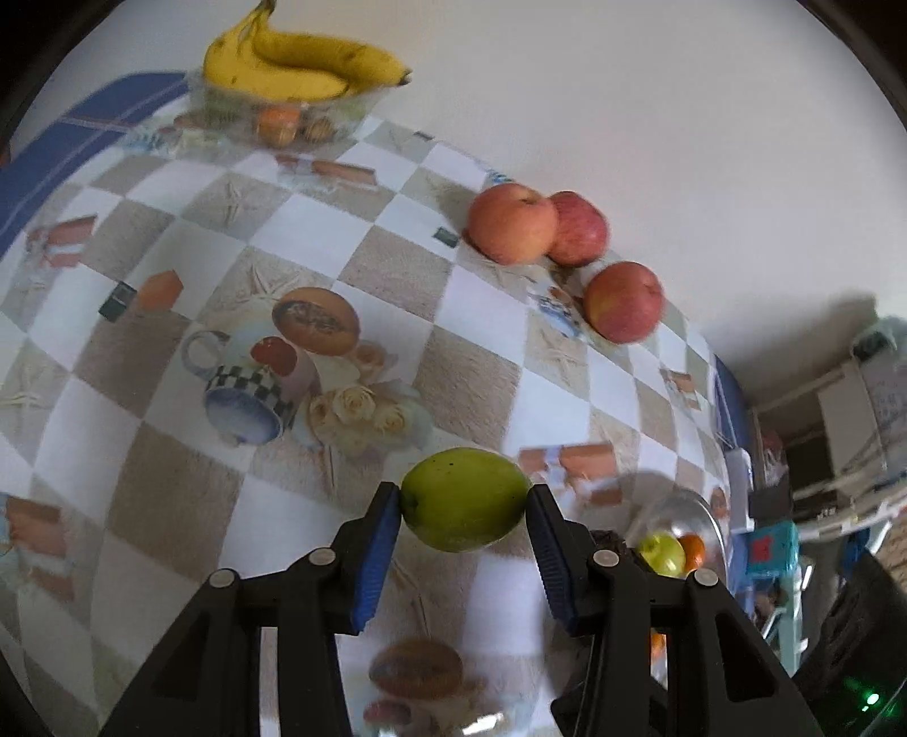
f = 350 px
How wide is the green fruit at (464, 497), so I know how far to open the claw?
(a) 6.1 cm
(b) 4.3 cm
(b) 4.3 cm
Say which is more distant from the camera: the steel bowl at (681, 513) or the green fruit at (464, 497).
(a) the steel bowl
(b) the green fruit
(a) the steel bowl
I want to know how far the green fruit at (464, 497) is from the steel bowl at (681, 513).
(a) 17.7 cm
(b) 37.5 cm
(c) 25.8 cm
(c) 25.8 cm
